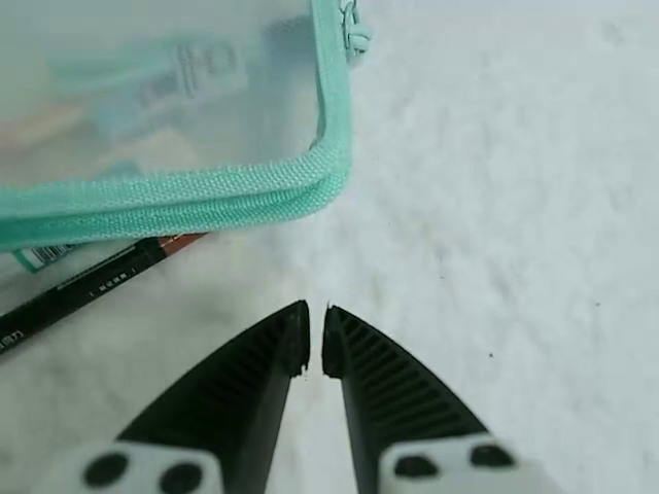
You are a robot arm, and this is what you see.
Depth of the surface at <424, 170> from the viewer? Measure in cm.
It's roughly 20.5 cm from the lens.
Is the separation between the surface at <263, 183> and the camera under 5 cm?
No
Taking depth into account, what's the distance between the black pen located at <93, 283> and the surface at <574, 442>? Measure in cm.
About 17.6 cm, straight-line.
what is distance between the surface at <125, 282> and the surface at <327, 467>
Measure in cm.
It's about 9.9 cm.
